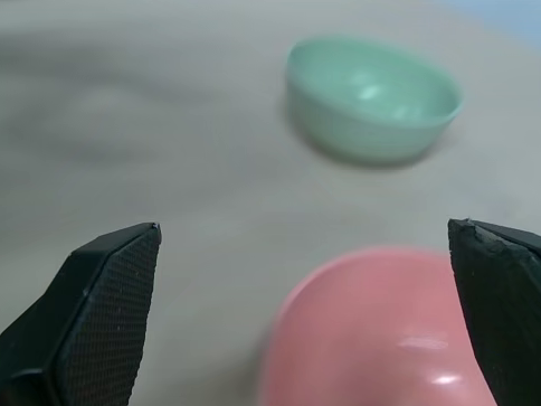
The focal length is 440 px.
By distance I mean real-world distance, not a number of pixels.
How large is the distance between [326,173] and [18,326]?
0.820 feet

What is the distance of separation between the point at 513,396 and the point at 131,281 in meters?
0.069

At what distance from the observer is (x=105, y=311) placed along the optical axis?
7.0 cm

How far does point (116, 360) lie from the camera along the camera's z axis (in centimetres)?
7.6

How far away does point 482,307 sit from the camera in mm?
84

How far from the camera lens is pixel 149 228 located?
0.320 ft

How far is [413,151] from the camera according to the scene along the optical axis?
1.012 ft

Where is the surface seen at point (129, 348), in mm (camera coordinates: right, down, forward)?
(-26, 27, 82)

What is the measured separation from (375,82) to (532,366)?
320 millimetres

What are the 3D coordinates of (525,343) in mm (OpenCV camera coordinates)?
(39, 22, 69)

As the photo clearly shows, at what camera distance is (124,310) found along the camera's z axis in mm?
78

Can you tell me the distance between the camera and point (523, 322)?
69 millimetres

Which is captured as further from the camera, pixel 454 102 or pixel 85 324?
pixel 454 102

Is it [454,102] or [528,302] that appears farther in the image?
[454,102]

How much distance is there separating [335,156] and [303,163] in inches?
1.12

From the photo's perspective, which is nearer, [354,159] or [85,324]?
[85,324]

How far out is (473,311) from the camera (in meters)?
0.088
